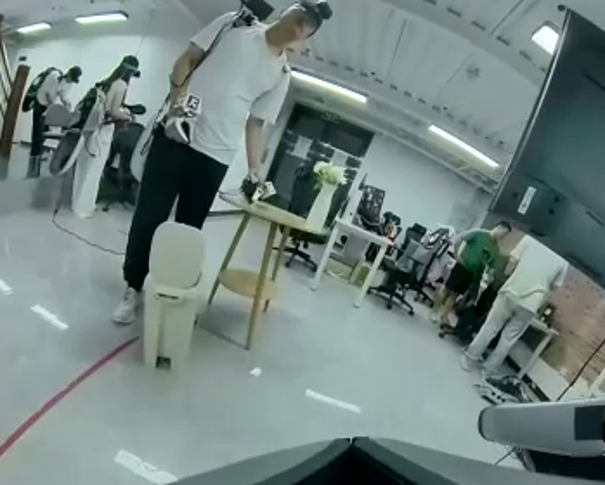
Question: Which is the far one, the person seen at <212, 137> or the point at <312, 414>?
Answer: The person seen at <212, 137>.

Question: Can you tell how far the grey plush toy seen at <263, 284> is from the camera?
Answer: I don't see the grey plush toy anywhere in the frame.

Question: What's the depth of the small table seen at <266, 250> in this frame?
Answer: 4.4 feet.

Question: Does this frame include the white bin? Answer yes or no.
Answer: Yes.

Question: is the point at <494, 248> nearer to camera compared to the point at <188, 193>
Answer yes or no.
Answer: No.

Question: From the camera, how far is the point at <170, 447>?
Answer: 2.1 feet.

